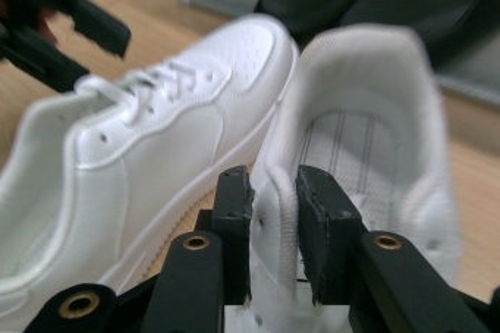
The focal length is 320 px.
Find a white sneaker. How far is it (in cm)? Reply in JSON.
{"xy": [125, 147], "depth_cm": 16.0}
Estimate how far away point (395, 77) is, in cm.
13.8
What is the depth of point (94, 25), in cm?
21.6
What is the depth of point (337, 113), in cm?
16.1
